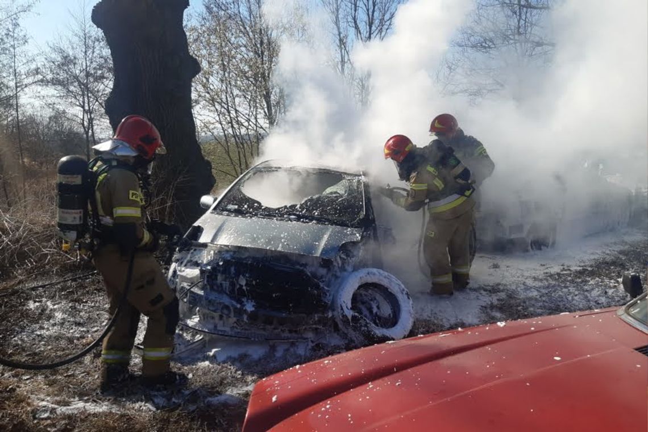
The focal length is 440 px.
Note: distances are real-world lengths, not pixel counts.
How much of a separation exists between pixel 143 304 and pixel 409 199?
2.99 m

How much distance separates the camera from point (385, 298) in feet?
13.4

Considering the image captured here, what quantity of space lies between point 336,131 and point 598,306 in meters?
4.43

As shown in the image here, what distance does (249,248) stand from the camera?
3770 millimetres

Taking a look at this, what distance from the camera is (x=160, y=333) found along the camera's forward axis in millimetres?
3303

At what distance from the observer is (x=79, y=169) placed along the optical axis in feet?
10.2

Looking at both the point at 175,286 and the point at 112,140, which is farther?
the point at 175,286

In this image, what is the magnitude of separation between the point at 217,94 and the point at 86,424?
13.7 meters

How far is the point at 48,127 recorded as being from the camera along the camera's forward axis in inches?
797

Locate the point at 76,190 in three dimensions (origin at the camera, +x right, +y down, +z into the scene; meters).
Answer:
(-1.76, -0.18, 3.11)

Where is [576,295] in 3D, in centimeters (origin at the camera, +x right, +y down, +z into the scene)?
(310, 97, 536)

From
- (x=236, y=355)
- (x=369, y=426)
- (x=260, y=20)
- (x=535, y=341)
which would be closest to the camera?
(x=369, y=426)

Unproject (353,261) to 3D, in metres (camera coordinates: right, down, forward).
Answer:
(0.28, 0.42, 4.05)

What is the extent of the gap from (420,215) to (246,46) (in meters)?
11.6

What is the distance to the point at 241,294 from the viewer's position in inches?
143

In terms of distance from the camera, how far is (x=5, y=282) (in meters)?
5.48

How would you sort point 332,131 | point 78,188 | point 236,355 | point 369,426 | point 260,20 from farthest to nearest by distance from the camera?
1. point 260,20
2. point 332,131
3. point 236,355
4. point 78,188
5. point 369,426

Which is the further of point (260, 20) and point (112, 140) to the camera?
point (260, 20)

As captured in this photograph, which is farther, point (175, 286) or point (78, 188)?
point (175, 286)

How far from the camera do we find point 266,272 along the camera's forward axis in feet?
12.0

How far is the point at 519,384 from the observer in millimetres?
1592

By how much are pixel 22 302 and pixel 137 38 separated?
4401 millimetres

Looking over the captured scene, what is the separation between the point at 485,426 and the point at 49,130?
23.6 meters
